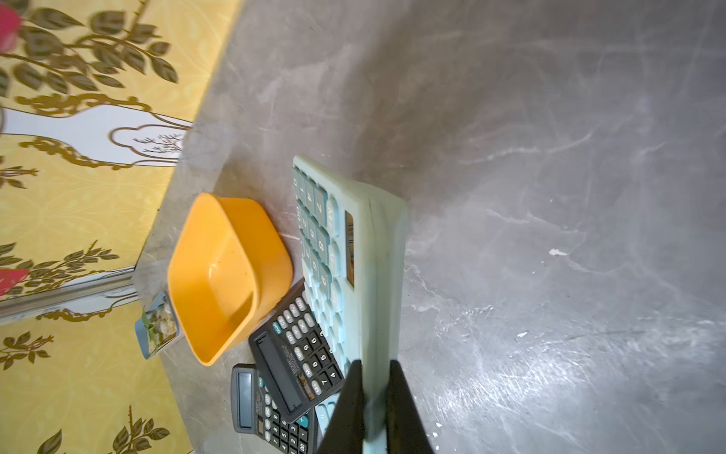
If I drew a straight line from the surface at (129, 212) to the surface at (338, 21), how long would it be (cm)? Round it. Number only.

62

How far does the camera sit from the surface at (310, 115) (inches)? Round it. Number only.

12

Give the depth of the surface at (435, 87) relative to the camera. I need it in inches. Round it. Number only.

9

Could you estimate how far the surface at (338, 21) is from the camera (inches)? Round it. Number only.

11

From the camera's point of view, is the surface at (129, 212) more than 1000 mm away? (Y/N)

N

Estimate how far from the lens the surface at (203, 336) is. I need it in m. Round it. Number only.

0.41

